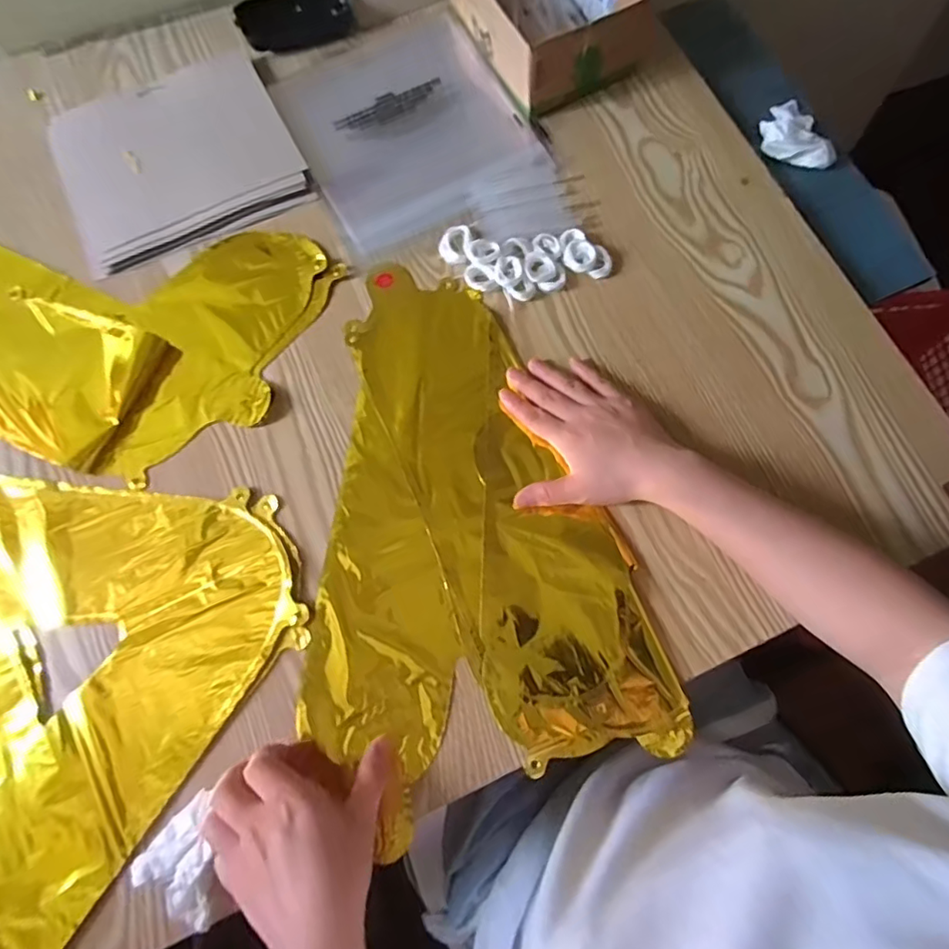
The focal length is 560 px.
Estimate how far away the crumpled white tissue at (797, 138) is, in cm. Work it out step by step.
Opposite edges: (760, 148), (834, 148)
Actual size ≈ 7.2 cm
Size in the image = 834 - 760 = 74 px
Depth = focal length * actual size / size in the image = 560 * 7.2 / 74 = 54.5 cm
